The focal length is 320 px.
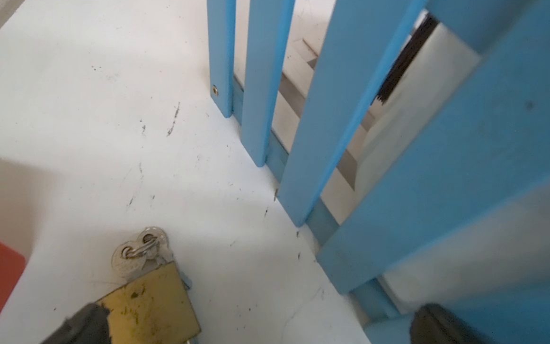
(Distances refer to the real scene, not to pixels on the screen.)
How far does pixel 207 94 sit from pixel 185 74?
0.074 ft

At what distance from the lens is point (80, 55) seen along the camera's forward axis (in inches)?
8.03

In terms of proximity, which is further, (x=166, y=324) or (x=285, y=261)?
(x=285, y=261)

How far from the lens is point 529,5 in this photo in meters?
0.049

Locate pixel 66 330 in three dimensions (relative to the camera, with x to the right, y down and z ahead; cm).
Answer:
(-5.3, 3.7, 8.2)

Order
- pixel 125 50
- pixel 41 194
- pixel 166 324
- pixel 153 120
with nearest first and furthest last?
pixel 166 324 → pixel 41 194 → pixel 153 120 → pixel 125 50

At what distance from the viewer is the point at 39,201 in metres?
0.158

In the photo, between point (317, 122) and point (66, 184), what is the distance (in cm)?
13.7

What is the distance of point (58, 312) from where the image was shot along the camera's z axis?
14.0cm

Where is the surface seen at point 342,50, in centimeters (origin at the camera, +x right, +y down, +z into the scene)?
(1.9, -3.2, 8.6)

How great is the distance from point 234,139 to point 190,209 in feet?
0.158

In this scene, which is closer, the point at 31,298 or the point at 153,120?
the point at 31,298

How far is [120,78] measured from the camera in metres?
0.201

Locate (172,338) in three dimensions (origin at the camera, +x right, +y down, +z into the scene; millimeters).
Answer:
(-42, 62, 133)

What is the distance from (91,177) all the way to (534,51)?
184mm

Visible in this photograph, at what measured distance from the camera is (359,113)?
9.5 centimetres

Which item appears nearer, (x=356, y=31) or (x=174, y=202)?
(x=356, y=31)

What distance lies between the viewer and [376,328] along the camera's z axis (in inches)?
5.73

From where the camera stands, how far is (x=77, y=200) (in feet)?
0.530

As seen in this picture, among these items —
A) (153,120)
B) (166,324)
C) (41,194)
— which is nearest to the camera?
(166,324)

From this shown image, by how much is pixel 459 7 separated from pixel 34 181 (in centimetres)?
19.5

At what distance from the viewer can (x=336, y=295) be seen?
16.2cm
